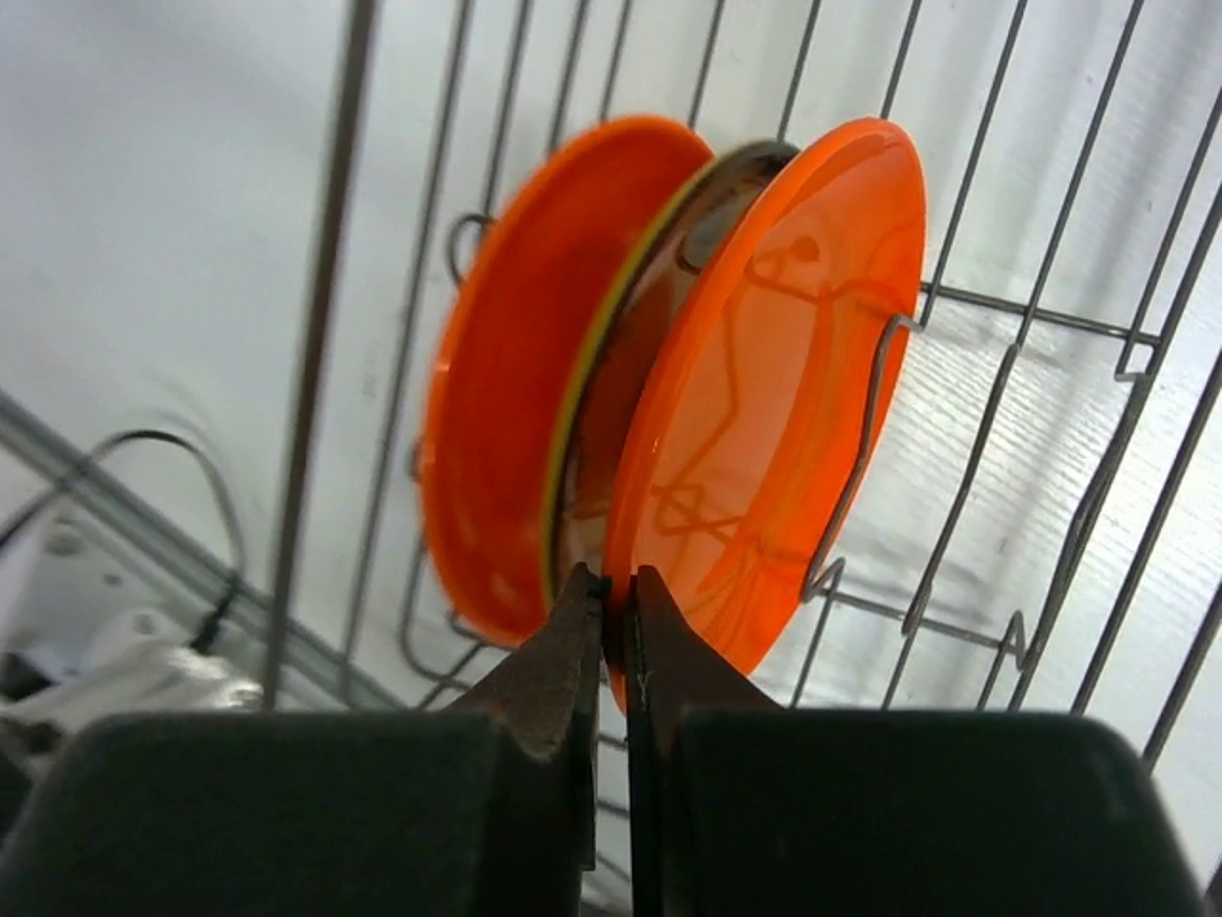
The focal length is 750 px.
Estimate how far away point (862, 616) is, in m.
0.280
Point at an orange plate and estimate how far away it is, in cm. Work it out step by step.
Pixel: (548, 258)
Edge pixels: (450, 597), (621, 119)
Apparent size = √((621 − 450)² + (597 − 119)²) = 508 px
Actual size ≈ 11.3 cm
Depth = focal length × actual size ÷ apparent size = 750 × 11.3 ÷ 508 = 16.7 cm
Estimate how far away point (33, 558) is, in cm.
34.7
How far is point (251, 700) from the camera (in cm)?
34.0
